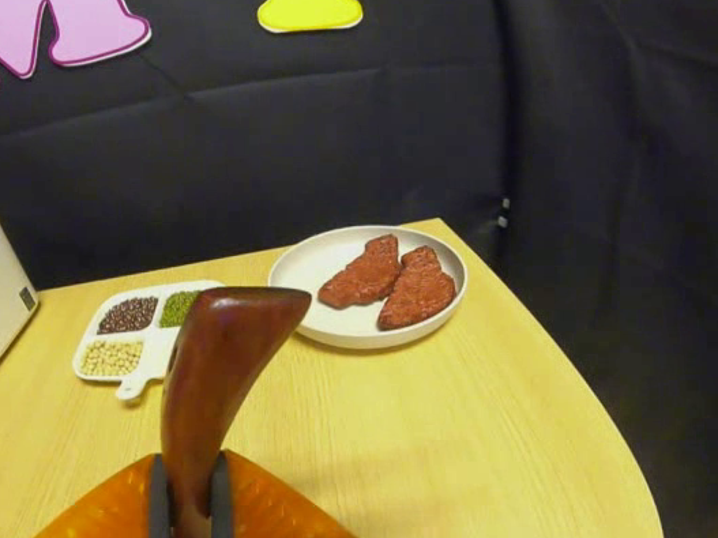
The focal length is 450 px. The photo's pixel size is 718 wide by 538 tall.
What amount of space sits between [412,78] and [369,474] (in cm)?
61.9

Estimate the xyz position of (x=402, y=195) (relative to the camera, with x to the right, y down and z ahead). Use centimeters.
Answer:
(8.0, -13.8, 74.2)

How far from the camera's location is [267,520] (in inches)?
3.66

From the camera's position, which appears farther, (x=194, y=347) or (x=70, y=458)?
(x=70, y=458)

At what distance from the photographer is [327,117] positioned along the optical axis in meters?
0.626

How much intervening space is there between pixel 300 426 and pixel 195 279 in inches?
10.96

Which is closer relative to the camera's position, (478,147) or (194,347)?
(194,347)

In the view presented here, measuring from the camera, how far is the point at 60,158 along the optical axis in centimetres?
50.4

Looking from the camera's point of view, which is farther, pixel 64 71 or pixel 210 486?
pixel 64 71

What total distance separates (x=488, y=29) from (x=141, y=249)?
0.742 meters

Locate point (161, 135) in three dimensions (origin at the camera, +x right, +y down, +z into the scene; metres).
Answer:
(-0.268, -0.220, 0.548)

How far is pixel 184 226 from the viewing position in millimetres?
633

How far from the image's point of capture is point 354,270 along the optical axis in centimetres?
46.0

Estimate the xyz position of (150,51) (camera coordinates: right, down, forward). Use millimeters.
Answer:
(-255, -345, 480)

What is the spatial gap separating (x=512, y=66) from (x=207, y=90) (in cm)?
53.5

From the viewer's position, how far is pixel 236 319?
95mm

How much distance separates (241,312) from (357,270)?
365 millimetres

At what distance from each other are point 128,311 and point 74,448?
0.204 m

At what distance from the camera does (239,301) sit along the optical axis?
0.314ft

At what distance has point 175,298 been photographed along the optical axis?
0.446 metres

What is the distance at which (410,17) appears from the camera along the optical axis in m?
0.585

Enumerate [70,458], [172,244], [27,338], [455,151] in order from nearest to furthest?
[70,458]
[27,338]
[172,244]
[455,151]

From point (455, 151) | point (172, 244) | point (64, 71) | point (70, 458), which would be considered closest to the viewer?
point (70, 458)
